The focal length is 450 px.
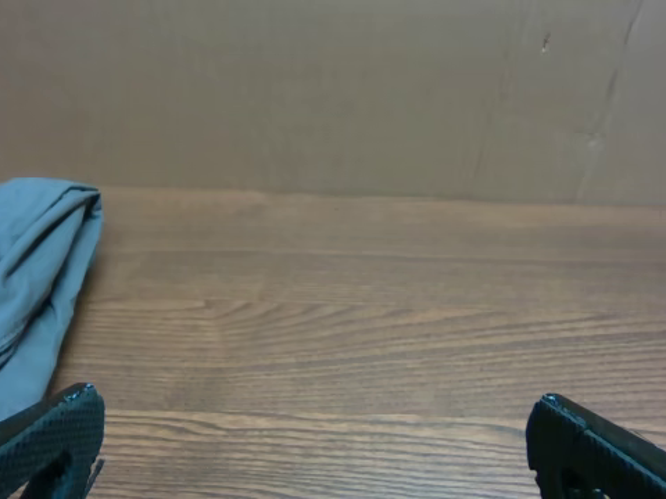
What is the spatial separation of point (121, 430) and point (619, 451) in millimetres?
288

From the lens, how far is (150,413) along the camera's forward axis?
0.293 m

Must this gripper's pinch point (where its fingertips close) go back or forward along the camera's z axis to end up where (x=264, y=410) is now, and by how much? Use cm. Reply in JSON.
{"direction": "forward", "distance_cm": 20.6}

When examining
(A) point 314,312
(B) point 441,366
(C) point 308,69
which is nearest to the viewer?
(B) point 441,366

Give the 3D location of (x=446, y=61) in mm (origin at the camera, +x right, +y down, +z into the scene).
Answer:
(136, -227, 548)

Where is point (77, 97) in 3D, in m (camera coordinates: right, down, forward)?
(-0.321, -0.191, 0.552)

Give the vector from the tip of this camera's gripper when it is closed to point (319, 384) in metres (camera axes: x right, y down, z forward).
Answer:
(-0.006, 0.063, 0.229)

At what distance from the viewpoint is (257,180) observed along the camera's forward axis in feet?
2.016

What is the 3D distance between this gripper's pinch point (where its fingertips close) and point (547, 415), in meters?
0.047

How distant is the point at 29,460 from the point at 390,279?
1.291 ft

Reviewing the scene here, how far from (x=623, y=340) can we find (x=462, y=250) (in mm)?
176

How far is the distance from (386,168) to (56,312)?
1.409 ft

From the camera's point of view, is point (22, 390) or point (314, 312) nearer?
point (22, 390)

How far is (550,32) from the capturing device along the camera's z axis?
537 millimetres

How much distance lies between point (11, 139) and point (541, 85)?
0.685 metres

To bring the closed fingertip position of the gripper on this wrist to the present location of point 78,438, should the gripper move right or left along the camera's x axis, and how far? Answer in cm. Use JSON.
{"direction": "left", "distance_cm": 4.5}

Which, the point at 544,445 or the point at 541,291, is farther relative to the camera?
the point at 541,291

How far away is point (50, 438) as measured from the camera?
0.076 meters

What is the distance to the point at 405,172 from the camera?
24.24 inches

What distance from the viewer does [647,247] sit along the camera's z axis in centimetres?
53.9

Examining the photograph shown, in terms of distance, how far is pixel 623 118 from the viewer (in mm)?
590

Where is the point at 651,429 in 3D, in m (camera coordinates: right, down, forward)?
(0.216, 0.122, 0.309)

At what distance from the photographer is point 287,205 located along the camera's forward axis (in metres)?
0.586

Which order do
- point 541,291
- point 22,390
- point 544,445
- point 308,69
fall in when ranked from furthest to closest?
point 308,69, point 541,291, point 22,390, point 544,445

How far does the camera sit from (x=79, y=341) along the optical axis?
13.63 inches

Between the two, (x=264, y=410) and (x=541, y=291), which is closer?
(x=264, y=410)

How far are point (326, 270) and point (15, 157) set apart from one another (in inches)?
18.22
